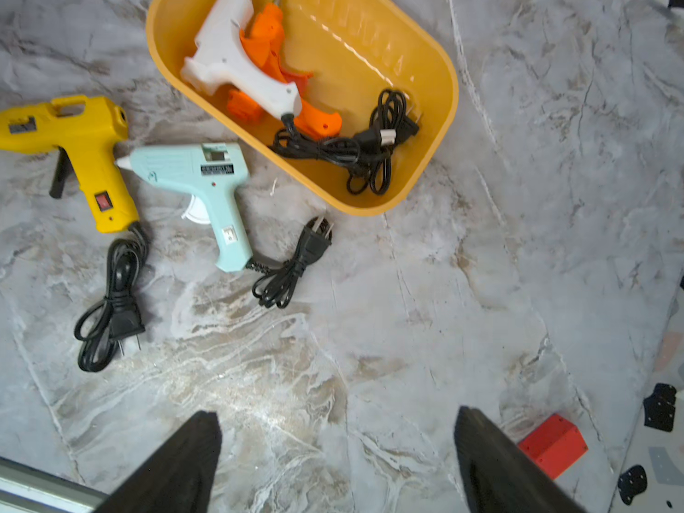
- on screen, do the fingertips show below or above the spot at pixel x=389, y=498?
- above
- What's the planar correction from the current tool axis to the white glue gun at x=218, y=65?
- 10.3 centimeters to the left, 10.1 centimeters up
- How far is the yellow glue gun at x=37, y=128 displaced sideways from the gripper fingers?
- 25.3 centimeters to the left
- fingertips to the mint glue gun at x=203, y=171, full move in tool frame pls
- 12.4 centimeters to the left, 2.3 centimeters up, 21.2 centimeters forward
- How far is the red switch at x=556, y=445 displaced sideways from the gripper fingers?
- 22.2 centimeters to the right
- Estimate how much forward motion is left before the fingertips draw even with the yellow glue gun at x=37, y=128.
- 20.6 centimeters
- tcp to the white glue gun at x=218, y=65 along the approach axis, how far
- 23.1 centimeters
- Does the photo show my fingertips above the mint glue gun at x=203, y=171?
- no
